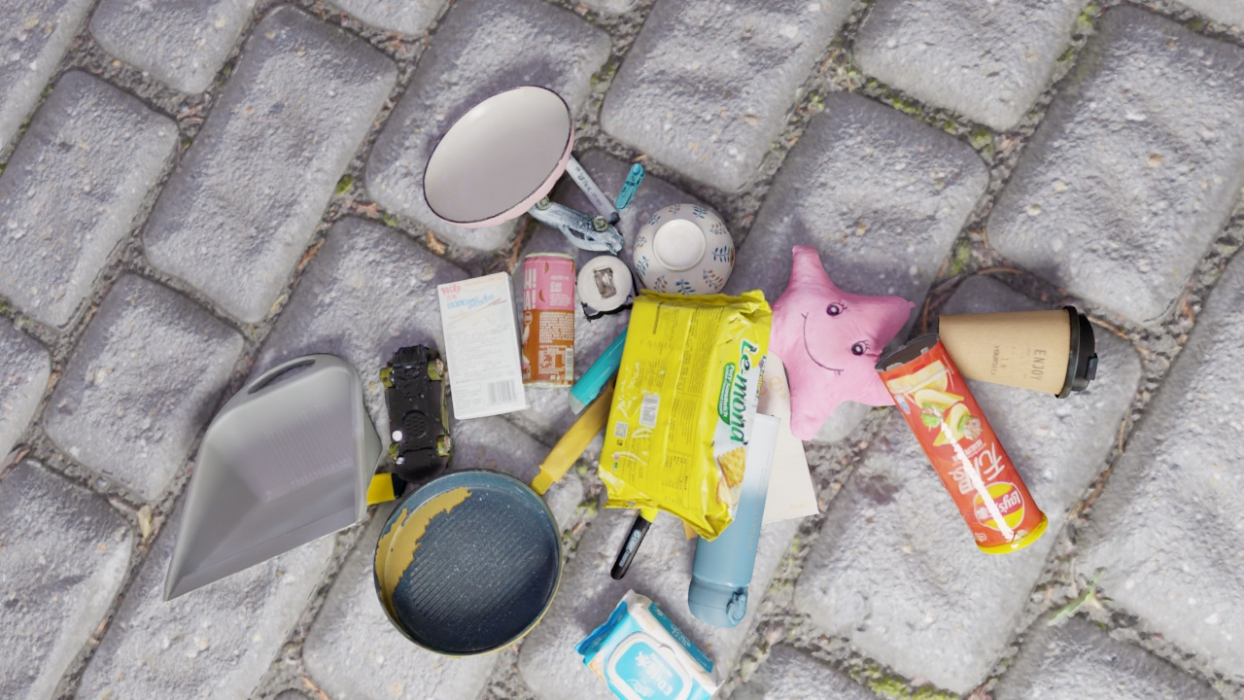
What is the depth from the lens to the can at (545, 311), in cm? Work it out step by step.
Opposite edges: (548, 252), (548, 386)
True span parallel to the image plane ≈ 14.8 cm
Span in the image = 386 - 252 = 134 px
Focal length ≈ 890 px
Depth = focal length × true span / span in the image = 890 × 14.8 / 134 = 98.3 cm
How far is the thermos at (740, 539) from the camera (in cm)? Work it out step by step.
Opposite edges: (756, 414), (718, 627)
True span parallel to the image plane ≈ 22.3 cm
Span in the image = √((756 - 718)² + (627 - 414)²) = 216 px
Depth = focal length × true span / span in the image = 890 × 22.3 / 216 = 91.9 cm
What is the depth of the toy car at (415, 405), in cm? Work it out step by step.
Opposite edges: (408, 346), (424, 482)
True span parallel to the image plane ≈ 15.4 cm
Span in the image = √((424 - 408)² + (482 - 346)²) = 137 px
Depth = focal length × true span / span in the image = 890 × 15.4 / 137 = 100.0 cm
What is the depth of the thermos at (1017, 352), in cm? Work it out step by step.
Opposite edges: (943, 346), (1093, 336)
True span parallel to the image plane ≈ 15.1 cm
Span in the image = √((1093 - 943)² + (346 - 336)²) = 150 px
Depth = focal length × true span / span in the image = 890 × 15.1 / 150 = 89.6 cm
